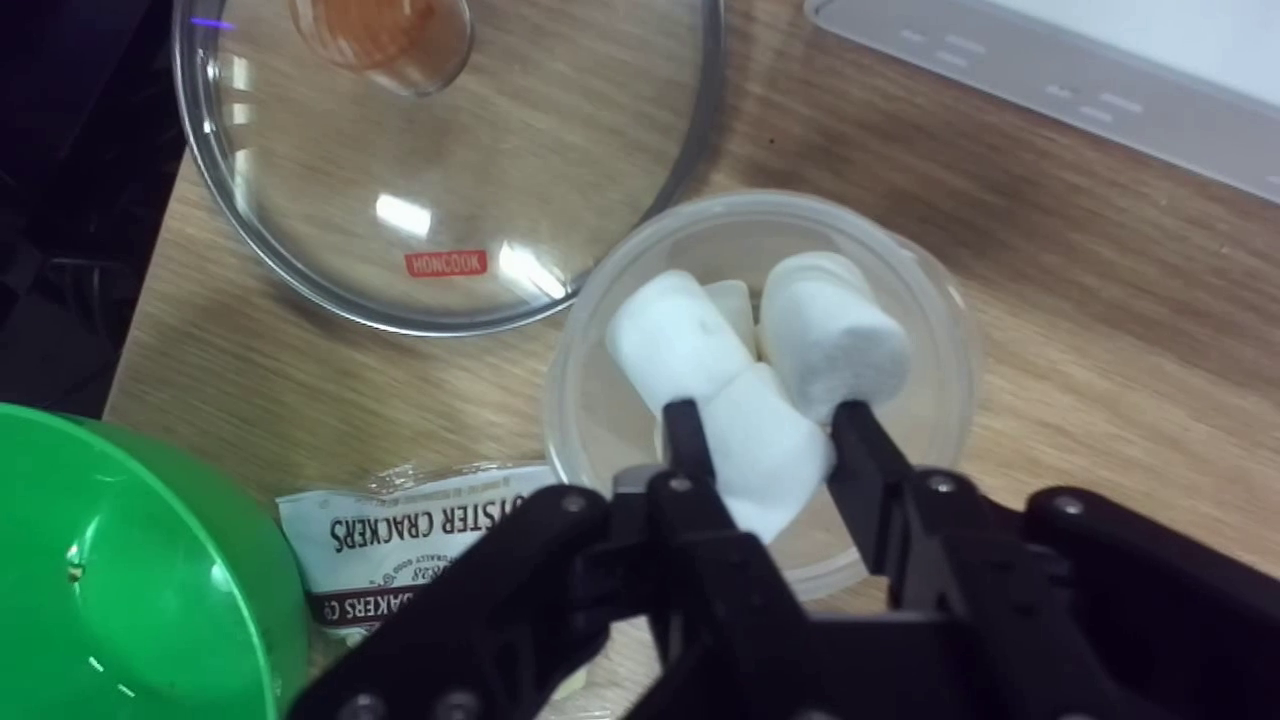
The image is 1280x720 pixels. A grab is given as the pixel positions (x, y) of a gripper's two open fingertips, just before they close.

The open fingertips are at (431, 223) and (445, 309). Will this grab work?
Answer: Yes

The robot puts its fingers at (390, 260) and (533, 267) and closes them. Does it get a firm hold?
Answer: Yes

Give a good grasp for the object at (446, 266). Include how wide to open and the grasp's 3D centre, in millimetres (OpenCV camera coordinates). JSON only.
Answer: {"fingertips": [[459, 218], [463, 311]], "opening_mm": 29, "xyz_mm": [-56, -31, 228]}

